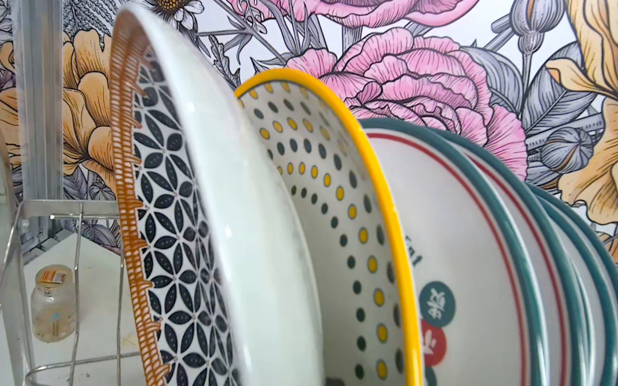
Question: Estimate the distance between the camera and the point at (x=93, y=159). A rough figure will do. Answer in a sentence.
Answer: From the lens, the point at (x=93, y=159) is about 540 millimetres away.

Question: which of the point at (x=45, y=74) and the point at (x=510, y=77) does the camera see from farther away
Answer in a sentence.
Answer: Given the point at (x=45, y=74) and the point at (x=510, y=77), the farther one from the lens is the point at (x=45, y=74).

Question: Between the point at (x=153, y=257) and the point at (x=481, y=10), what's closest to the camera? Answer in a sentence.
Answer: Between the point at (x=153, y=257) and the point at (x=481, y=10), the one that comes first in depth is the point at (x=153, y=257).

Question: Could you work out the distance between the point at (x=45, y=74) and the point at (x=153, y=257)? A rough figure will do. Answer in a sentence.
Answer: The estimated distance from the point at (x=153, y=257) to the point at (x=45, y=74) is 446 millimetres.

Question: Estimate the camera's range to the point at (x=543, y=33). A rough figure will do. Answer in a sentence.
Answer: The distance from the camera to the point at (x=543, y=33) is 364 millimetres.

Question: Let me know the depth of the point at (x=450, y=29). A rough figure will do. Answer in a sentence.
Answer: In this image, the depth of the point at (x=450, y=29) is roughly 381 millimetres.

